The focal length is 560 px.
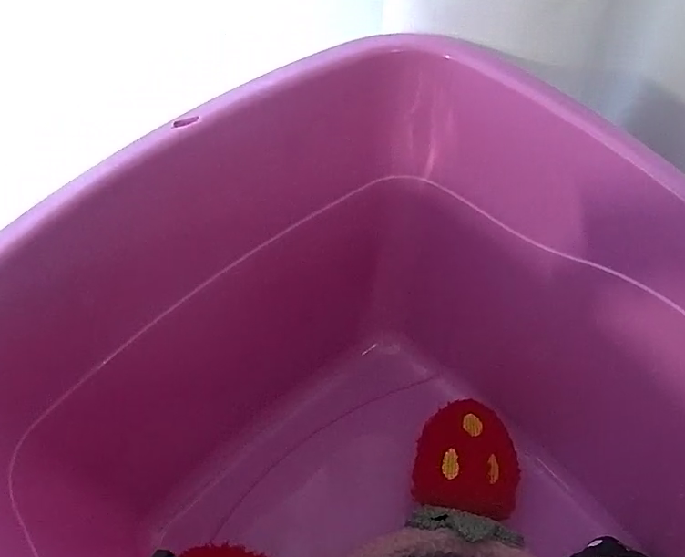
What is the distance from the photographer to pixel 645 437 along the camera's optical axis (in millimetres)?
220

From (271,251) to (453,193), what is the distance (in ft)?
0.269

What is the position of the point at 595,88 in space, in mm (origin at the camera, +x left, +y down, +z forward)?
(-114, -95, 234)

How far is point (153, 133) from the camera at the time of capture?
17.4cm

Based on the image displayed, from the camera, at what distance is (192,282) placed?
206 mm

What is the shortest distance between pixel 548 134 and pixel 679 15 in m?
0.107

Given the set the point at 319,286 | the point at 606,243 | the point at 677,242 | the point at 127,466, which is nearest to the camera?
the point at 677,242

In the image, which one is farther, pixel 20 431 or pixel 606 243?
pixel 606 243

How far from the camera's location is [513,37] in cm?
20.5

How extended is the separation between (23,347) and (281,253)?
111mm

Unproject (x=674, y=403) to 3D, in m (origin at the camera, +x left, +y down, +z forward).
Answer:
(-0.138, 0.045, 0.198)

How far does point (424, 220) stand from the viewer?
0.851ft

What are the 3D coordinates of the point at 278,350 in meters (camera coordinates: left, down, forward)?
(0.031, 0.035, 0.270)

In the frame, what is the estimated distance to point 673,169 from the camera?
169mm

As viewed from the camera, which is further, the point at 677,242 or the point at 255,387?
the point at 255,387

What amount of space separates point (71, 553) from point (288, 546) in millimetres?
123

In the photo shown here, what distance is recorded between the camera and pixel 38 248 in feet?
0.500

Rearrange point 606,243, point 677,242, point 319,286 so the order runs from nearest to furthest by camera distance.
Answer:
point 677,242 → point 606,243 → point 319,286

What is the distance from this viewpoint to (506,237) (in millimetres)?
233

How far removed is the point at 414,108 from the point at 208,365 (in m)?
0.139

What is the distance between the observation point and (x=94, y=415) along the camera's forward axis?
198 mm

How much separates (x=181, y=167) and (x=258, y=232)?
0.048 metres

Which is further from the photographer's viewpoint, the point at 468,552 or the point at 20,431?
the point at 468,552
